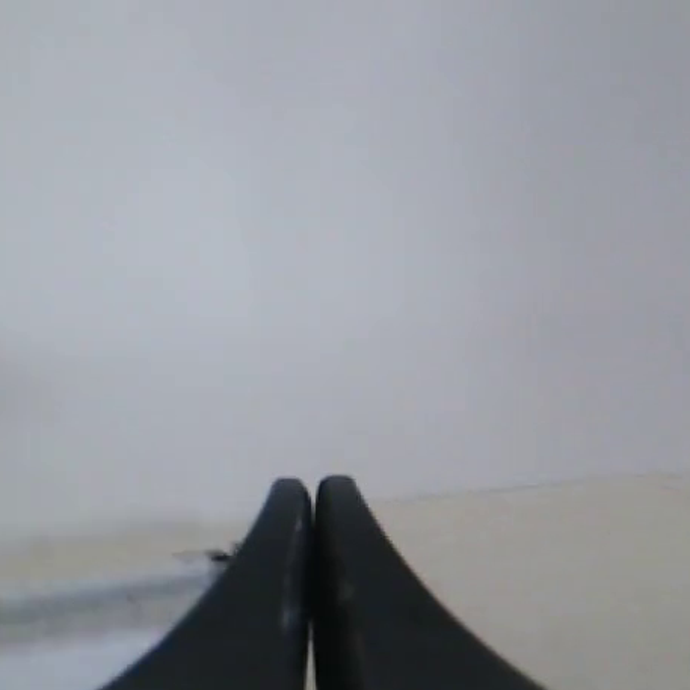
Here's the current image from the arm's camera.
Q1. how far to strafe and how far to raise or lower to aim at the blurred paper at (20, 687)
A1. left: 18.1 cm / down: 29.9 cm

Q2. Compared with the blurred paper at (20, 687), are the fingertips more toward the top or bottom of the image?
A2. top

